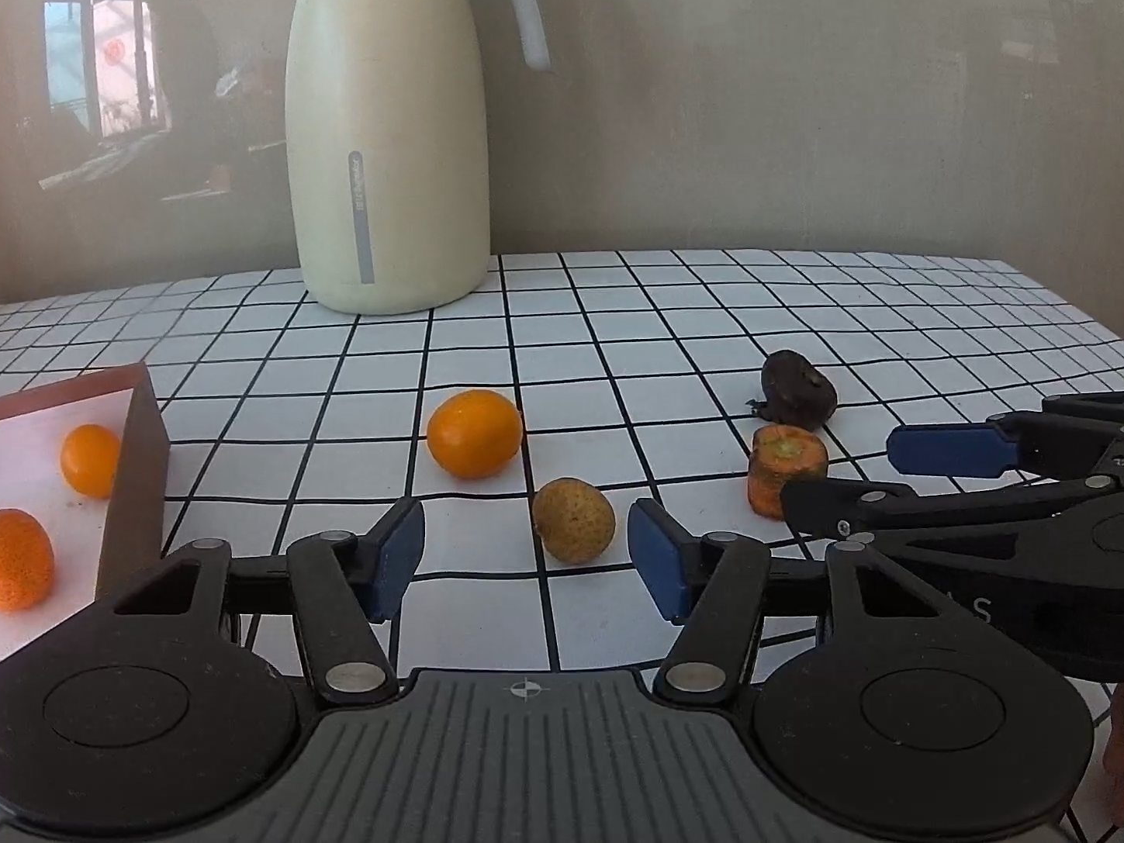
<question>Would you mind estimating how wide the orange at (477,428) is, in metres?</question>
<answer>Close to 0.036 metres.</answer>
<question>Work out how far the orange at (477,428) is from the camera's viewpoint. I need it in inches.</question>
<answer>It's about 8.4 inches away.</answer>
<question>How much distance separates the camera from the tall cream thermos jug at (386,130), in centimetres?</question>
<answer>Estimated at 30.6 centimetres.</answer>
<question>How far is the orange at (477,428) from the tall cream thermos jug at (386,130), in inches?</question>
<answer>The distance is about 7.6 inches.</answer>
